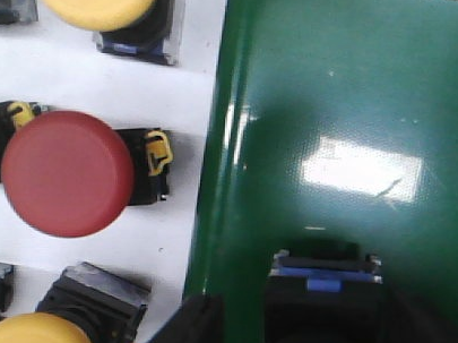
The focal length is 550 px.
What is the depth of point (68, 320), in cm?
18.9
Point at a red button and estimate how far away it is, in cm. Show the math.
Pixel: (67, 172)
Edges: (33, 121), (103, 227)
Span in the image = √((103 − 33)² + (227 − 121)²) = 127 px
True span ≈ 3.6 cm
Distance from the camera = focal length × true span / span in the image = 550 × 3.6 / 127 = 15.6 cm
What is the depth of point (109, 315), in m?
0.214
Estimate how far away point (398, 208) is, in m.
0.177
